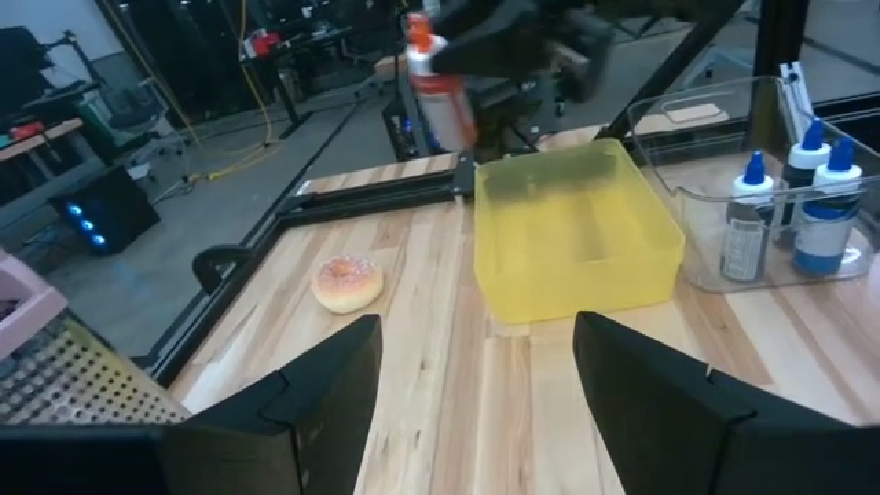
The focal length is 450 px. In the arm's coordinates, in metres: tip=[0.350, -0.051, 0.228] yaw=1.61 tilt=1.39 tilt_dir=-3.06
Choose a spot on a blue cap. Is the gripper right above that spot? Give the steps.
Blue cap: pixel (842, 153)
Going straight down, the gripper lands: below the picture
Gap right in the picture ≈ 0.280 m
Gap up in the picture ≈ 0.245 m
Picture right, in the arm's axes = (cos(yaw), sin(yaw)) = (cos(1.61), sin(1.61)) = (-0.039, 0.999)
Picture up, in the arm's axes = (-sin(yaw), cos(yaw)) = (-0.999, -0.039)
Move = gap right × picture right + gap up × picture up = 0.280 × (-0.039, 0.999) + 0.245 × (-0.999, -0.039) = (-0.256, 0.270) m
Target = tip + move = (0.350, -0.051) + (-0.256, 0.270) = (0.094, 0.219) m
Distance to move = √((-0.256)² + 0.270²) = 0.372 m
Lined up (within 0.02 m)? 0.372 ≥ 0.02, so no
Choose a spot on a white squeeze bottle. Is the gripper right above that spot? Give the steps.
White squeeze bottle: pixel (437, 88)
Going straight down, the gripper lands: below the picture
Gap right in the picture ≈ -0.010 m
Gap up in the picture ≈ 0.252 m
Picture right, in the arm's axes = (cos(yaw), sin(yaw)) = (cos(1.61), sin(1.61)) = (-0.039, 0.999)
Picture up, in the arm's axes = (-sin(yaw), cos(yaw)) = (-0.999, -0.039)
Move = gap right × picture right + gap up × picture up = -0.010 × (-0.039, 0.999) + 0.252 × (-0.999, -0.039) = (-0.251, -0.020) m
Target = tip + move = (0.350, -0.051) + (-0.251, -0.020) = (0.099, -0.071) m
Distance to move = √((-0.251)² + (-0.020)²) = 0.252 m
Lined up (within 0.02 m)? 0.252 ≥ 0.02, so no
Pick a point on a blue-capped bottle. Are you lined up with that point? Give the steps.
Blue-capped bottle: pixel (829, 212)
Going straight down, the gripper lands: below the picture
Gap right in the picture ≈ 0.272 m
Gap up in the picture ≈ 0.237 m
Picture right, in the arm's axes = (cos(yaw), sin(yaw)) = (cos(1.61), sin(1.61)) = (-0.039, 0.999)
Picture up, in the arm's axes = (-sin(yaw), cos(yaw)) = (-0.999, -0.039)
Move = gap right × picture right + gap up × picture up = 0.272 × (-0.039, 0.999) + 0.237 × (-0.999, -0.039) = (-0.247, 0.262) m
Target = tip + move = (0.350, -0.051) + (-0.247, 0.262) = (0.103, 0.211) m
Distance to move = √((-0.247)² + 0.262²) = 0.360 m
Lined up (within 0.02 m)? 0.360 ≥ 0.02, so no
